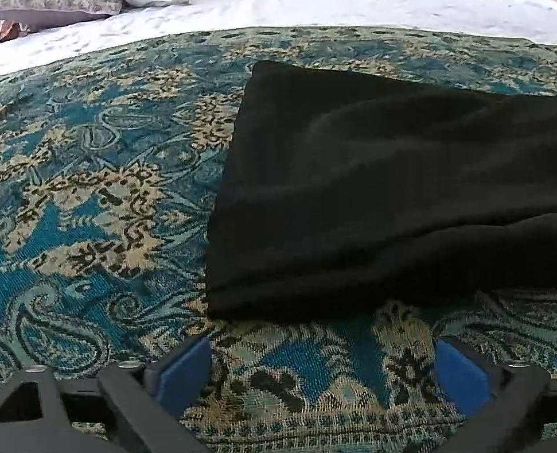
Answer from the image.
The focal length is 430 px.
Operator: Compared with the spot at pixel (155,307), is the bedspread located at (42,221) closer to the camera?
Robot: no
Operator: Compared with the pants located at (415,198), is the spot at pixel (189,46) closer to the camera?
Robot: no
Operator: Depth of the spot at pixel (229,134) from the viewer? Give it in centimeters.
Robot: 32.5 centimeters
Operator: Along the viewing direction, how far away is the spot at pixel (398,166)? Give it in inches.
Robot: 8.5 inches
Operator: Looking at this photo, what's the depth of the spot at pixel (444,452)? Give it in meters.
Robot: 0.059 meters
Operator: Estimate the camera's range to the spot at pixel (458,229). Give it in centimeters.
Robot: 17.3 centimeters
